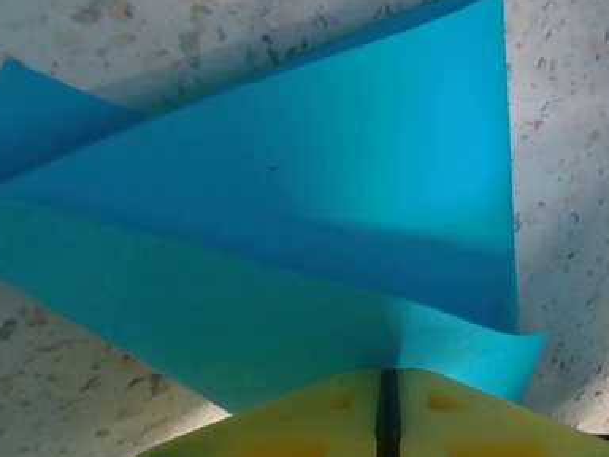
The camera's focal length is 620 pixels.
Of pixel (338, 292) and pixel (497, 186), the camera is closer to pixel (338, 292).
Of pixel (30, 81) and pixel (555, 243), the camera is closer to pixel (30, 81).
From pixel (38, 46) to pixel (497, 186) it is 78 mm.
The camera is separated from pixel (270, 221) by 86 mm.
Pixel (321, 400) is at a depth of 80 mm.
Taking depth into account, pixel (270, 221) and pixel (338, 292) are 13 mm apart.
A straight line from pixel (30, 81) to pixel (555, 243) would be 114 mm long.
